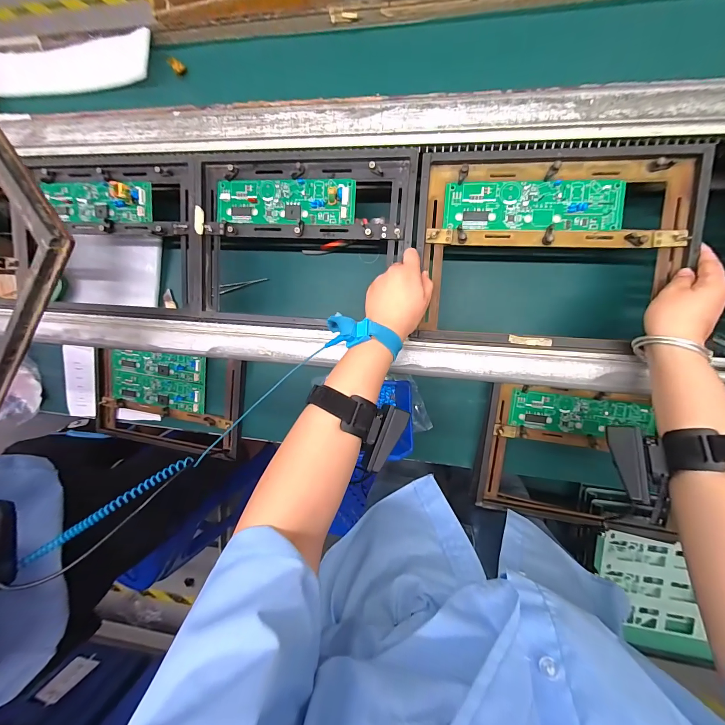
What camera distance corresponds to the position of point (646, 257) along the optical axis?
375 millimetres

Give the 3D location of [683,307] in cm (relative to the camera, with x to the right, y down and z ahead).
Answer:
(30.6, -5.2, 31.4)

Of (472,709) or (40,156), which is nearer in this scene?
(472,709)

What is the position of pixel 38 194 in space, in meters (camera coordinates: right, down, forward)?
(-0.251, -0.130, 0.255)

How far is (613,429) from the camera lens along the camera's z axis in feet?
1.079

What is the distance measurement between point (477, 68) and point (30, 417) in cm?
108.0

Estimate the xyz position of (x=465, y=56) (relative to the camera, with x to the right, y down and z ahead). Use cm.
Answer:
(16.7, -49.4, 53.1)

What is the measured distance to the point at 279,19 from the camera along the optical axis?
0.471 m

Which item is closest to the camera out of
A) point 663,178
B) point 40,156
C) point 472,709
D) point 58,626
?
point 472,709

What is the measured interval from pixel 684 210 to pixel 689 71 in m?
0.242

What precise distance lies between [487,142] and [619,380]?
319 millimetres

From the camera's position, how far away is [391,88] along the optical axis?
22.13 inches

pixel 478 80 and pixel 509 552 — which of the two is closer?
pixel 509 552

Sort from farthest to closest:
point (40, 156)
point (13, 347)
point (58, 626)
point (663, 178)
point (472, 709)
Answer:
1. point (40, 156)
2. point (58, 626)
3. point (663, 178)
4. point (13, 347)
5. point (472, 709)

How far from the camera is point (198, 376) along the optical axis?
59.6 cm

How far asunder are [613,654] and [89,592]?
2.113 feet

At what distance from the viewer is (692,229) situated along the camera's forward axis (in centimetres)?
35.2

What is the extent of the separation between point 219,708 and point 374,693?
86 mm

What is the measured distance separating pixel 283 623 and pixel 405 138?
48.0 cm

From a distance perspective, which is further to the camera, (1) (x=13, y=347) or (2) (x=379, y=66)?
(2) (x=379, y=66)

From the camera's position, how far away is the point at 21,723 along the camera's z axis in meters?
1.050

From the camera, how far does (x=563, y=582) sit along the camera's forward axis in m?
0.400

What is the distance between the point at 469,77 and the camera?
0.551 meters
